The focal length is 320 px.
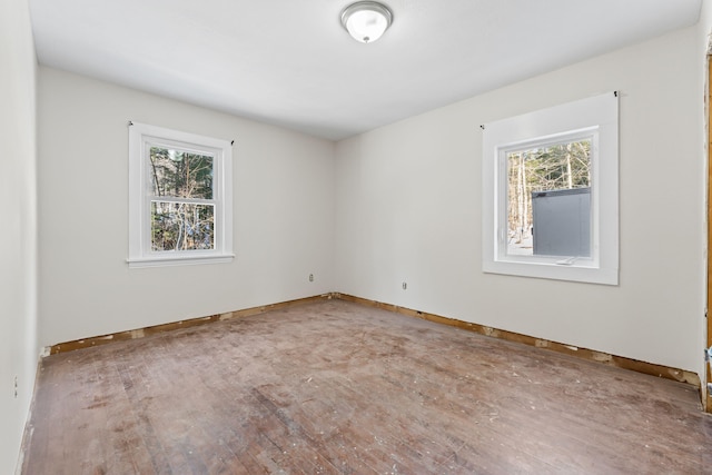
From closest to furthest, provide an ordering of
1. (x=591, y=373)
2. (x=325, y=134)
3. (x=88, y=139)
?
(x=591, y=373) → (x=88, y=139) → (x=325, y=134)

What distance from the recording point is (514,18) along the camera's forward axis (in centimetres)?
234

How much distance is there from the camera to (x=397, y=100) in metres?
3.80

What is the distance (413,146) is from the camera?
434cm

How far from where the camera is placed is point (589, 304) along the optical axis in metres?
2.90

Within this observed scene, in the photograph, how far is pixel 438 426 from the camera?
73.9 inches

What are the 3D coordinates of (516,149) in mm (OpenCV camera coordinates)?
(1725, -943, 3486)

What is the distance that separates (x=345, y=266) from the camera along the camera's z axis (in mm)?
5367

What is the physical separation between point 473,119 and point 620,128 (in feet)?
4.56

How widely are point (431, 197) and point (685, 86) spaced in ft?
7.76

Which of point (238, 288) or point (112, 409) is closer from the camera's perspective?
point (112, 409)

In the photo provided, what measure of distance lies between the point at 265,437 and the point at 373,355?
1.37m

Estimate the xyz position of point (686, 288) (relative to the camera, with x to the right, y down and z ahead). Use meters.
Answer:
(2.48, 0.38, 2.44)

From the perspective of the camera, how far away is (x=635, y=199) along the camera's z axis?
2662mm

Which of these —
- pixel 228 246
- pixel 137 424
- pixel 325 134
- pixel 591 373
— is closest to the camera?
pixel 137 424

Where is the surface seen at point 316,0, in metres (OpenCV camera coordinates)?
(-0.26, -1.56, 2.14)

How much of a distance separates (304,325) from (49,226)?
104 inches

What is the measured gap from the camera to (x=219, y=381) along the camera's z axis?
8.10 feet

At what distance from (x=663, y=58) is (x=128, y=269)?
5181 millimetres

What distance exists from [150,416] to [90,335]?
1.79 metres

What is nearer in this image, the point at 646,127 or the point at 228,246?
the point at 646,127

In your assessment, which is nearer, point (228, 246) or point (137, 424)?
point (137, 424)

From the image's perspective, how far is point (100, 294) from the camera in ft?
10.7
